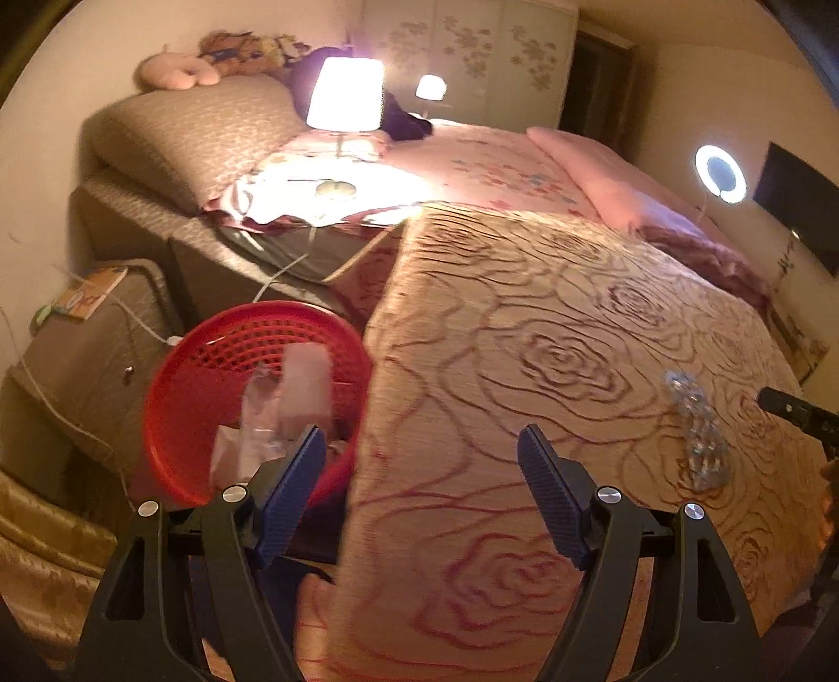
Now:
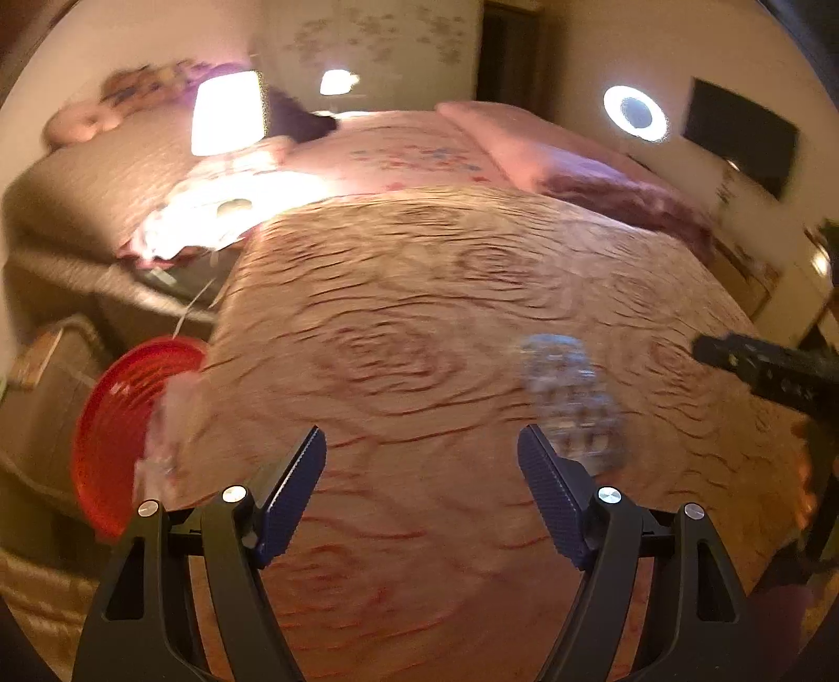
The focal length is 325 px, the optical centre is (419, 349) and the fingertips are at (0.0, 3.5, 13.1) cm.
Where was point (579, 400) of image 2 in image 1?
[705, 428]
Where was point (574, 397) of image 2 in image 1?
[703, 426]
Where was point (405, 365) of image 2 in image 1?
[591, 378]
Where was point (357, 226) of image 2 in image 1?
[517, 240]
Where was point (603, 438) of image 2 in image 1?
[718, 460]
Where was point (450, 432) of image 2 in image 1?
[628, 440]
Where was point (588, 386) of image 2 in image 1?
[710, 419]
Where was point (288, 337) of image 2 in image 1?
[487, 330]
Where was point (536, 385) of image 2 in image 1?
[684, 412]
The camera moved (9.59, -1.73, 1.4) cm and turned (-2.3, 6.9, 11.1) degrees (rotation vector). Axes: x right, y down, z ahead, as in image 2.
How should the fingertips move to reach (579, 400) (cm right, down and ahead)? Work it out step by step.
Same point in image 1: (705, 428)
Lens distortion: too large to triangulate
Depth ≈ 16.5 cm
Right of the camera ≈ 9.0 cm
Down from the camera ≈ 2.8 cm
Offset = (right, down, depth) - fingertips = (9.0, 2.8, 16.5) - (0.0, 3.5, 13.1) = (9.0, -0.7, 3.4) cm
Between the fingers? no
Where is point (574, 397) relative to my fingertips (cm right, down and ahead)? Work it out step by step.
Same point in image 1: (703, 426)
Lens distortion: too large to triangulate
Depth ≈ 16.6 cm
Right of the camera ≈ 8.7 cm
Down from the camera ≈ 2.7 cm
Offset = (right, down, depth) - fingertips = (8.7, 2.7, 16.6) - (0.0, 3.5, 13.1) = (8.7, -0.8, 3.5) cm
Between the fingers? no
